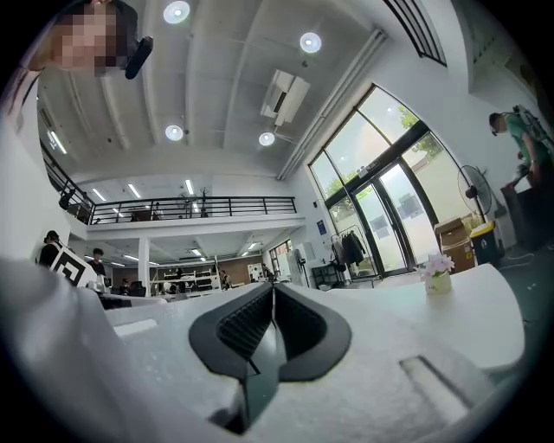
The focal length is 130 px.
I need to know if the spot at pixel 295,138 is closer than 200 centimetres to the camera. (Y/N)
N
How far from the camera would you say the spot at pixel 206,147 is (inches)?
190.6
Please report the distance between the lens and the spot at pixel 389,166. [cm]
231.5
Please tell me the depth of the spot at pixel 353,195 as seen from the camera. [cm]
329.6
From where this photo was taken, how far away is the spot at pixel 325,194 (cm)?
424.7
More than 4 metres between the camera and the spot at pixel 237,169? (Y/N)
Y
